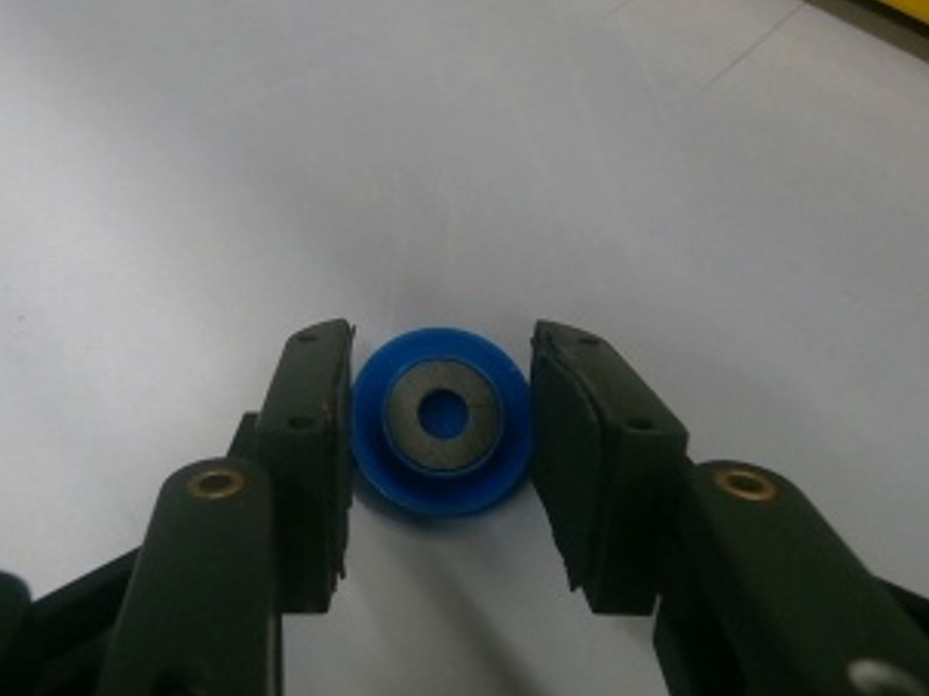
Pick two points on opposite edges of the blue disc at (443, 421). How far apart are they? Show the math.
True size ≈ 2.6 cm
Opposite edges: (443, 329), (443, 516)
Size in pixels = 516 − 329 = 187 px
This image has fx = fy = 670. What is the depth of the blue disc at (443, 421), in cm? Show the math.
Depth = focal length × true size ÷ size in pixels = 670 × 2.6 ÷ 187 = 9.3 cm
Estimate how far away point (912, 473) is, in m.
0.108
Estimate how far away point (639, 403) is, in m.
0.075
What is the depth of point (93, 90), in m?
0.149
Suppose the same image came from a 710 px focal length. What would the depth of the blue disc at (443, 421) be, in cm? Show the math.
Depth = focal length × true size ÷ size in pixels = 710 × 2.6 ÷ 187 = 9.9 cm
